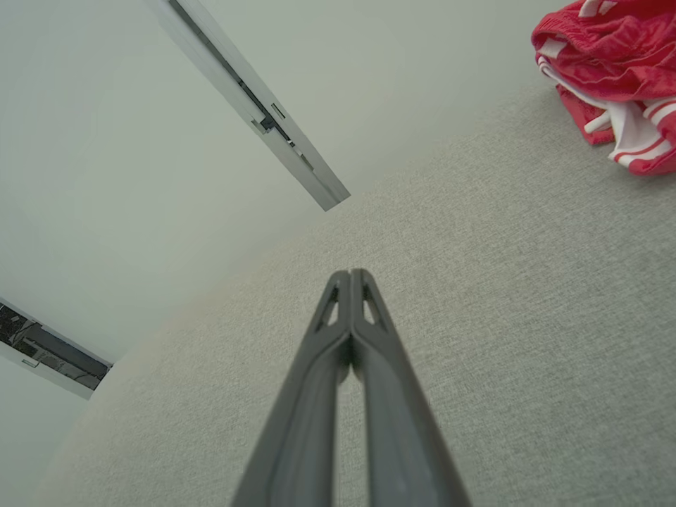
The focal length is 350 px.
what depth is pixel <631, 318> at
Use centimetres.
16.4 centimetres
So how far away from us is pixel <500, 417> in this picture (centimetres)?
17.3 centimetres
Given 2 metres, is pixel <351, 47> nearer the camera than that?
yes
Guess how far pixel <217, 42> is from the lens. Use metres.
0.635 metres
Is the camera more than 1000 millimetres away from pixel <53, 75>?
no
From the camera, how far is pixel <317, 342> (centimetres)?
7.9 centimetres
